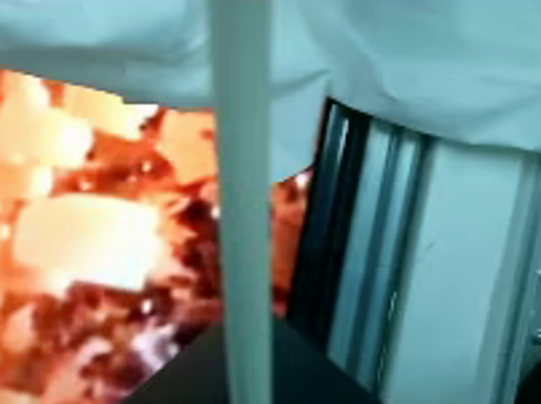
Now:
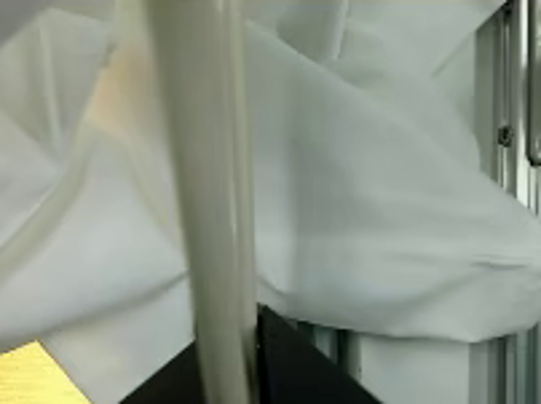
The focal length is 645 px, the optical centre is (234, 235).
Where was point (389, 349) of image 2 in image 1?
[460, 156]
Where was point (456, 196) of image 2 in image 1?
[529, 37]
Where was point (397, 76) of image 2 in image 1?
out of view
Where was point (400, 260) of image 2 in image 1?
[478, 82]
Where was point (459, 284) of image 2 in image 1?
[521, 105]
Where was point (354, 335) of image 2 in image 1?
[435, 142]
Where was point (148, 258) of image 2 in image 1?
[294, 59]
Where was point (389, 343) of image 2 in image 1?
[461, 152]
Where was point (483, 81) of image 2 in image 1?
out of view
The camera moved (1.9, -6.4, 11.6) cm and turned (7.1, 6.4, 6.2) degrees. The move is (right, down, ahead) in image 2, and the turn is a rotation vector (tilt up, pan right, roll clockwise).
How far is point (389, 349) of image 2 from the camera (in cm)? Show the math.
In image 1: (460, 156)
Lens distortion: small
Without the rotation = (460, 156) rotated by (-7.1, -6.4, -6.2) degrees = (375, 218)
Shift in y = 218 - 349 = -131 px
Pixels from centre = 218 - 235 = -17 px
Depth = (focal length * move down - pixels from centre * move ahead) / shift = (645 * (-6.4) - (-17) * 11.6) / (-131) = (-4128 - (-197.2)) / (-131) = -3930.8 / (-131) = 30.0 cm
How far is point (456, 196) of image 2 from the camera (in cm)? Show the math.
In image 1: (529, 37)
Lens distortion: small
Without the rotation = (529, 37) rotated by (-7.1, -6.4, -6.2) degrees = (421, 103)
Shift in y = 103 - 196 = -93 px
Pixels from centre = 103 - 235 = -132 px
Depth = (focal length * move down - pixels from centre * move ahead) / shift = (645 * (-6.4) - (-132) * 11.6) / (-93) = (-4128 - (-1531.2)) / (-93) = -2596.8 / (-93) = 27.9 cm
